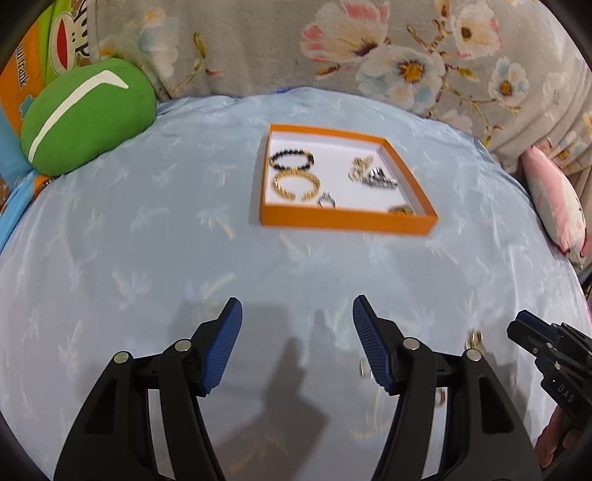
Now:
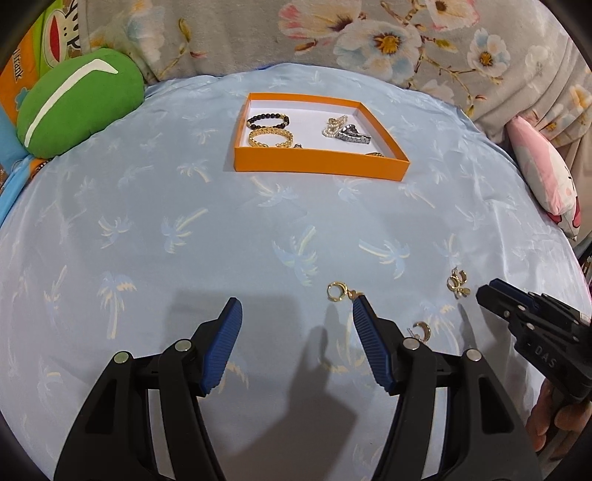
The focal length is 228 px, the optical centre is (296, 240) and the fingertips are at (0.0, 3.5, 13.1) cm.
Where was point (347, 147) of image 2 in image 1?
[376, 197]
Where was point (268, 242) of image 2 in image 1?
[302, 317]
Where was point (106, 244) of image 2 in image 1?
[123, 303]
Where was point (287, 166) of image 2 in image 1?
[317, 222]
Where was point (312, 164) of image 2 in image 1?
[343, 223]
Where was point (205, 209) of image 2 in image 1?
[232, 274]
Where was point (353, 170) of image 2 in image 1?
[384, 228]
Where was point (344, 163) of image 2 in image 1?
[376, 222]
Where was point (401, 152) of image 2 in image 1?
[428, 203]
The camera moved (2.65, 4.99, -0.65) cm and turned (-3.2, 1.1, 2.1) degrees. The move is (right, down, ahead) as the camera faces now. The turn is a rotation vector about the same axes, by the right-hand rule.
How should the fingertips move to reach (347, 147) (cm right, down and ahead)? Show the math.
Same point in image 1: (376, 197)
Lens distortion: too large to triangulate
Depth by eye ≈ 30.2 cm
Right of the camera ≈ 7.5 cm
Down from the camera ≈ -13.3 cm
Offset = (right, down, depth) − fingertips = (7.5, -13.3, 30.2) − (0.0, 3.5, 13.1) = (7.5, -16.8, 17.1) cm
Between the fingers? no
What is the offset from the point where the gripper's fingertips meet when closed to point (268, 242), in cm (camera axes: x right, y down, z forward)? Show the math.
Same point in image 1: (302, 317)
Lens distortion: small
With the camera's turn undone = (302, 317) rotated by (3.2, -1.1, -2.1) degrees = (300, 303)
Parallax in y = 303 − 242 = 61 px
Pixels from centre = 303 − 240 = 63 px
Depth = (focal length × move down − pixels from centre × move ahead) ÷ parallax = (228 × 4.99 − 63 × (-0.65)) ÷ 61 = (1137.72 − (-40.95)) ÷ 61 = 1178.67 ÷ 61 = 19.3 cm
Right of the camera = (x − centre x) × depth ÷ focal length = (268 − 296) × 19.3 ÷ 228 = -2.4 cm
Down from the camera = (y − centre y) × depth ÷ focal length = (242 − 240) × 19.3 ÷ 228 = 0.2 cm
Offset = (right, down, depth) − fingertips = (-2.4, 0.2, 19.3) − (0.0, 3.5, 13.1) = (-2.4, -3.3, 6.2) cm
Between the fingers? no
